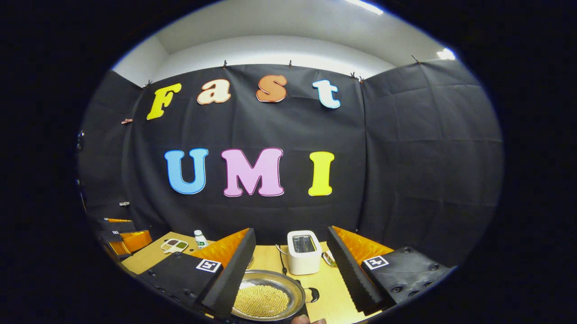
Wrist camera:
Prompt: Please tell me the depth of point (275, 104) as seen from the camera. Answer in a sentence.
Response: The camera sees point (275, 104) at a depth of 35.2 in.

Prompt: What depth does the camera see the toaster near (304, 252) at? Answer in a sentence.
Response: From the look of it, the toaster near (304, 252) is 17.8 in from the camera.

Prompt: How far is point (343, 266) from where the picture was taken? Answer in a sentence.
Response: Along the camera's viewing axis, point (343, 266) is 3.1 in out.

